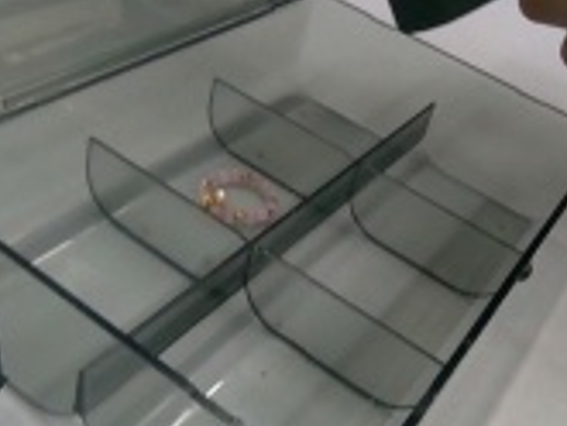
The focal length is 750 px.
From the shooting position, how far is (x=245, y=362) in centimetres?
19.7

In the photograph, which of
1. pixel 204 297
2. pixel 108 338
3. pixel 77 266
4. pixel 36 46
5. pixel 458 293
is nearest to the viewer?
pixel 108 338

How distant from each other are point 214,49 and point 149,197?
0.202 ft

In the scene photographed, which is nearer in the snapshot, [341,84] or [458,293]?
[458,293]

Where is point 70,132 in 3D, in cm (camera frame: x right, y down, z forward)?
(-5.9, -2.2, 20.8)

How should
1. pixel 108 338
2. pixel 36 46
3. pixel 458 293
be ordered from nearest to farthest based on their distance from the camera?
pixel 108 338, pixel 458 293, pixel 36 46

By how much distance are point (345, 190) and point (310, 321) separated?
0.05 meters

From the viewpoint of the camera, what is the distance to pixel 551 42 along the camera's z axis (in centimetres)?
43.3

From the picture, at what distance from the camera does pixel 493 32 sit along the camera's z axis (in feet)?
1.40

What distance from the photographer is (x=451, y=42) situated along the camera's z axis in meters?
0.40

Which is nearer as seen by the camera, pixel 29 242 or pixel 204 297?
pixel 204 297

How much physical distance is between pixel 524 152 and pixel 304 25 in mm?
96

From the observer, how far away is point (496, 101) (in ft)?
0.86

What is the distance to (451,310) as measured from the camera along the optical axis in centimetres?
23.1

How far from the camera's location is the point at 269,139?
266 millimetres

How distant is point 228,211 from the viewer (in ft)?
0.80

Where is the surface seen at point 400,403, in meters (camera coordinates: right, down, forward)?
(0.031, 0.051, 0.198)

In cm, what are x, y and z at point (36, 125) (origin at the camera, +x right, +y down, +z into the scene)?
(-6.4, -2.3, 19.4)

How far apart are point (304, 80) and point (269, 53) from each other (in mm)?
32

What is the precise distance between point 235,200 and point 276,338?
0.194ft

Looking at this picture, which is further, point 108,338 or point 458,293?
point 458,293

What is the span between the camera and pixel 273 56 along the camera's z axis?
28.4 centimetres

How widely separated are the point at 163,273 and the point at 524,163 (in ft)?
0.45
